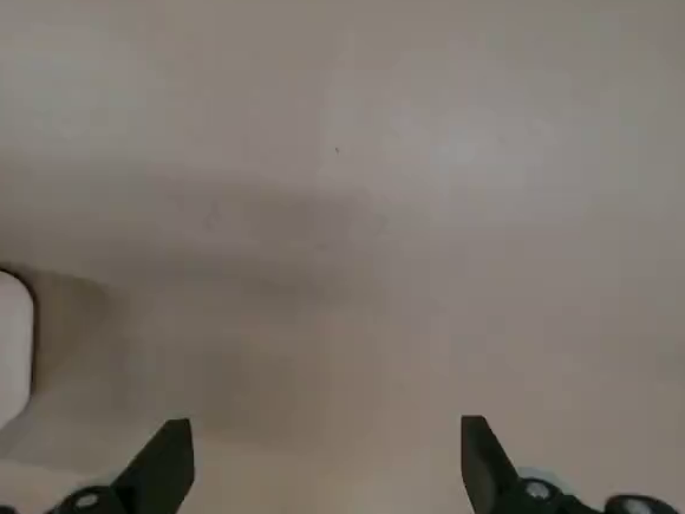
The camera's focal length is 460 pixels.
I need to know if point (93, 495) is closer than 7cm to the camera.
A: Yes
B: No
B
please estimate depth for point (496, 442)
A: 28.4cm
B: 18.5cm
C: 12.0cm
C
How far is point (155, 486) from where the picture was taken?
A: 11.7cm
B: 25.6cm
A
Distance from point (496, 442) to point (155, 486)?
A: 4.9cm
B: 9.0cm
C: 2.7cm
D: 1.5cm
B
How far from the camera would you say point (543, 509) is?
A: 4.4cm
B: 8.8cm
B
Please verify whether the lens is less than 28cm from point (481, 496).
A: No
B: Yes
B
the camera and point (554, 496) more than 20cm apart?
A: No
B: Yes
A
